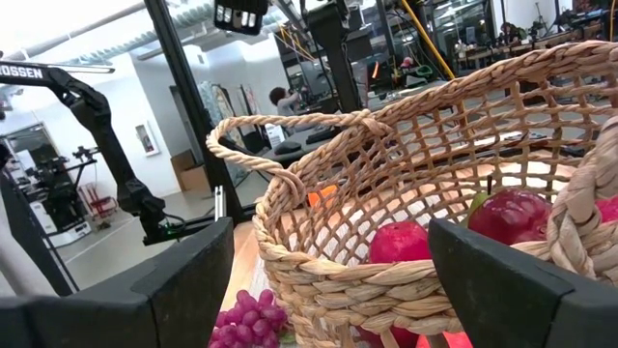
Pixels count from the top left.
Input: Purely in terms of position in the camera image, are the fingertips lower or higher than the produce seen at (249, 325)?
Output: Higher.
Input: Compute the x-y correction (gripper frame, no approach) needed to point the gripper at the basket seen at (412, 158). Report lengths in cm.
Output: Right 10.6 centimetres / down 5.0 centimetres.
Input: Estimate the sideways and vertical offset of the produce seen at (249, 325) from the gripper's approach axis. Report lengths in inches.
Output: Left 3.1 inches / down 9.4 inches.
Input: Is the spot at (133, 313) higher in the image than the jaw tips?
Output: No.
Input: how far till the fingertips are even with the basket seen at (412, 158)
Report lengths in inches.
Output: Roughly 9.6 inches.
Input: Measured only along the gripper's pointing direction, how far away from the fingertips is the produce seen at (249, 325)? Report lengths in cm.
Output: Roughly 19.0 centimetres.
